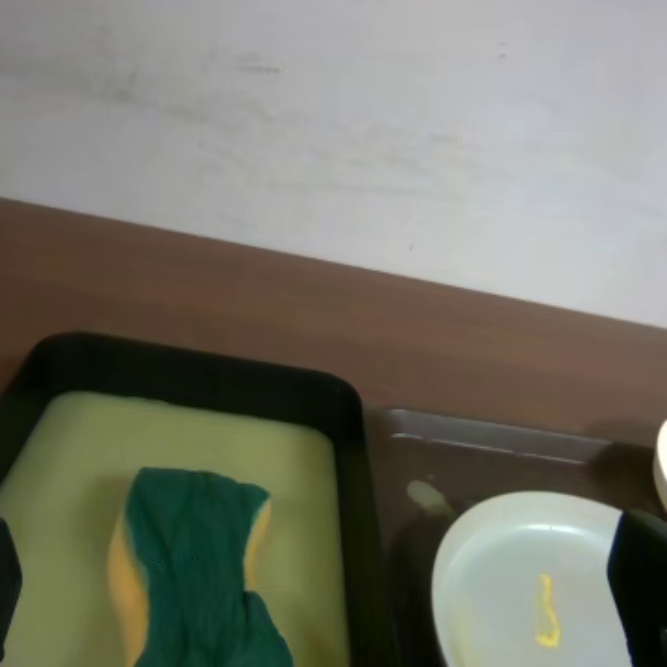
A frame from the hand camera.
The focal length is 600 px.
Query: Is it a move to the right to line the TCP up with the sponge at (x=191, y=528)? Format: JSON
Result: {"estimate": false}
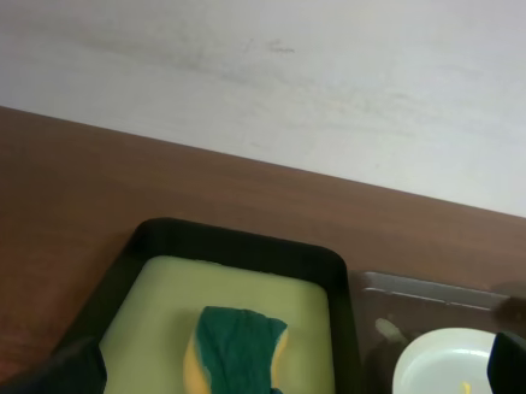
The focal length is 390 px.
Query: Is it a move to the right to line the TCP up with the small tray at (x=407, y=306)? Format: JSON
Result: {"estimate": true}
